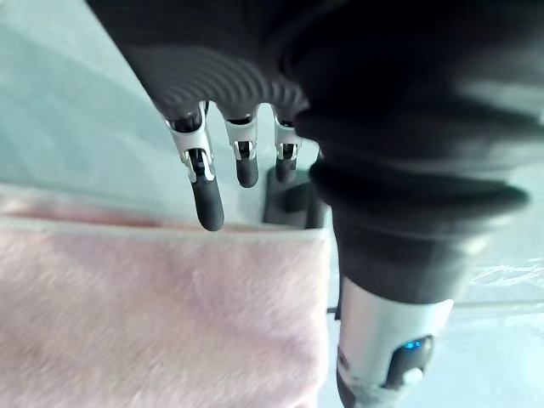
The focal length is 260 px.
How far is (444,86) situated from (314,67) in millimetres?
24

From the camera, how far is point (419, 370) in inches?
3.03

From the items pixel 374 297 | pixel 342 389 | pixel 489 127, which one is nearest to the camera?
pixel 489 127

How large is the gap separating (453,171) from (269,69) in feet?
0.153

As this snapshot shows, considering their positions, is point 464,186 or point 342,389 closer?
point 464,186

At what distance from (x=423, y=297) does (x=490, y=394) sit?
348 mm

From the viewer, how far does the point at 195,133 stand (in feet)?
0.385

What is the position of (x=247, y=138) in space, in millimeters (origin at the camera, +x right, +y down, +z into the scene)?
(-17, -41, 142)

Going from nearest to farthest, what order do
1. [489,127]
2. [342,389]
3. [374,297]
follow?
[489,127] → [374,297] → [342,389]

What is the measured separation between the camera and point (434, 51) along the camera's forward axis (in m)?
0.041

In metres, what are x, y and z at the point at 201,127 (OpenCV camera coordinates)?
(-0.035, -0.039, 0.118)

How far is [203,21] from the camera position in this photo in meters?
0.054

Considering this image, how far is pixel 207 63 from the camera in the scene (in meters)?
0.065

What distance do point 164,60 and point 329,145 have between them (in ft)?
0.154

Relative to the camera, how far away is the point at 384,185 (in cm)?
5.5

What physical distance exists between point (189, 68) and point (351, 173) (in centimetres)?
5.0

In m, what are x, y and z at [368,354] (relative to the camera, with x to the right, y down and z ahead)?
(0.026, 0.042, 0.075)

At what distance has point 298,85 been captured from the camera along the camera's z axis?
0.061 m

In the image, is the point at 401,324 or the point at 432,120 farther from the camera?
the point at 401,324

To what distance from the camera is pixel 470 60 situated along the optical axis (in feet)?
0.131

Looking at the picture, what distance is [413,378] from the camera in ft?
0.259

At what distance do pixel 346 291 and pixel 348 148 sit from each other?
42 mm
